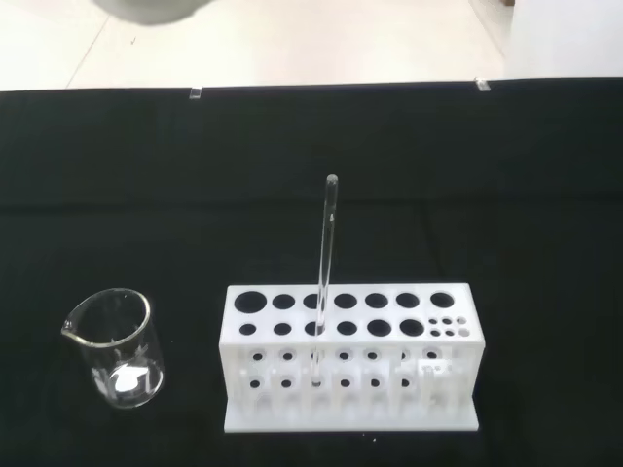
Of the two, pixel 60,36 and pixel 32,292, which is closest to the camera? pixel 32,292
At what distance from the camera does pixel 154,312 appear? approx. 65.7 cm
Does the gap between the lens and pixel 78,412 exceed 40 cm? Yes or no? yes
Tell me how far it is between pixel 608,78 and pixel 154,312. approx. 89.8 cm
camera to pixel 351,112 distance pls approx. 99.3 cm
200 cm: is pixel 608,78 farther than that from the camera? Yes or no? no
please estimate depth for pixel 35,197 approx. 81.6 cm
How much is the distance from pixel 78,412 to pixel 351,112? approx. 63.5 cm
